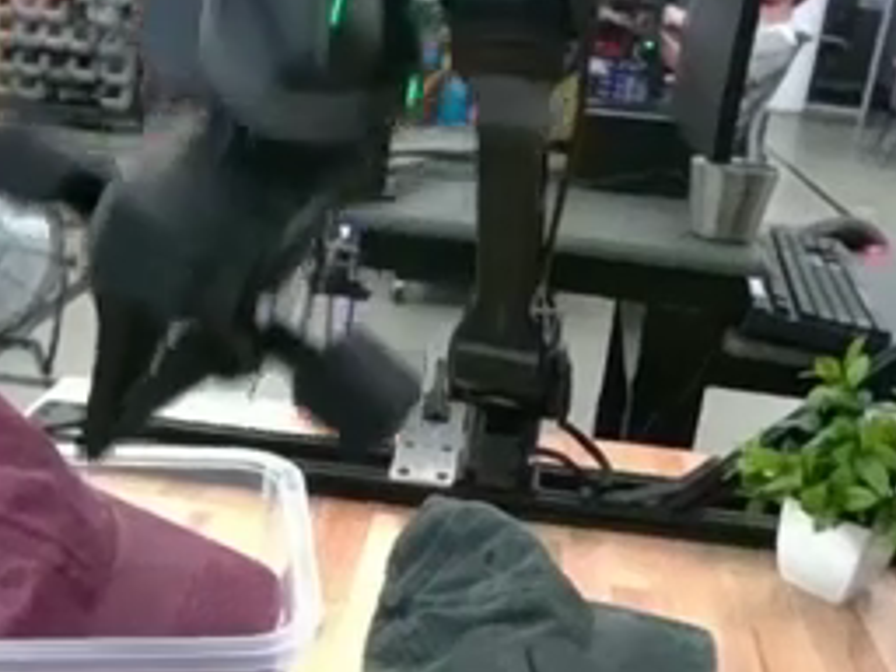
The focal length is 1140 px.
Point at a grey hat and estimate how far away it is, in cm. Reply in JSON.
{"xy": [474, 579], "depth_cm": 69.5}
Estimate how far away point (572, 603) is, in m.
0.679
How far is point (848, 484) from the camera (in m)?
0.749
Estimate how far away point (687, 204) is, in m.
1.260
